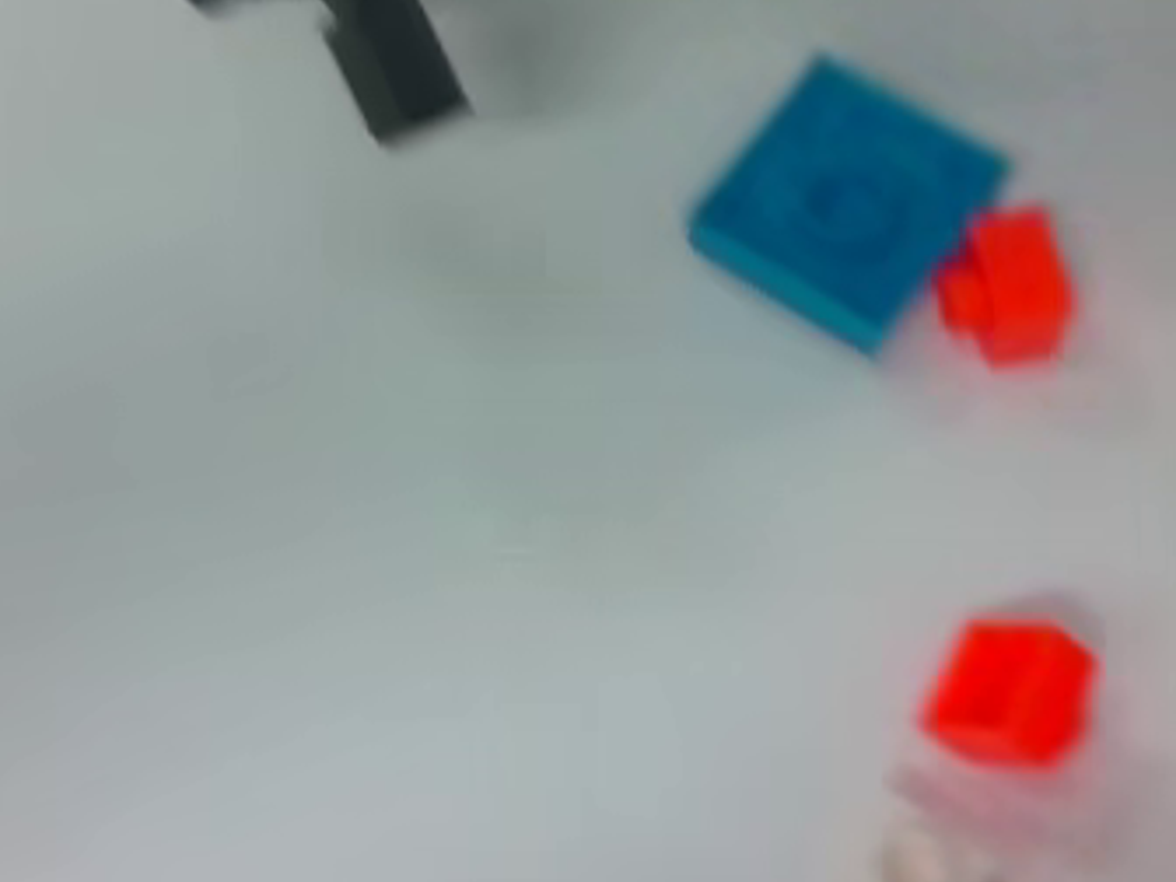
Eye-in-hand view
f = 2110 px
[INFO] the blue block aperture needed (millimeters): 30
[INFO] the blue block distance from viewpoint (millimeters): 284
